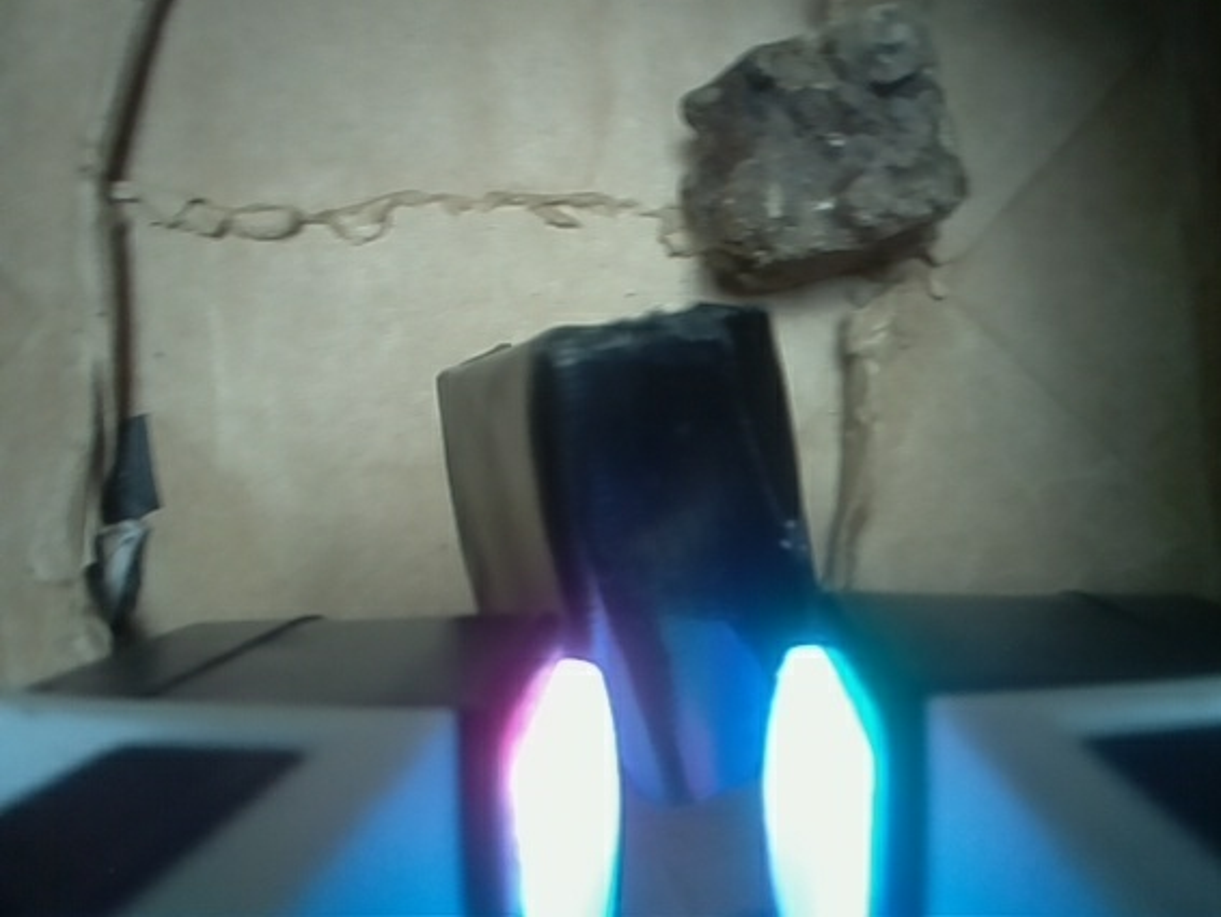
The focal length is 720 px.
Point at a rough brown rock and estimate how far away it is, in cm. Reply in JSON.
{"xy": [825, 145], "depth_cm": 7.9}
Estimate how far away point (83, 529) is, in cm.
9.7
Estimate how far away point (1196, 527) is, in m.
0.101
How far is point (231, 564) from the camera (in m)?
0.099
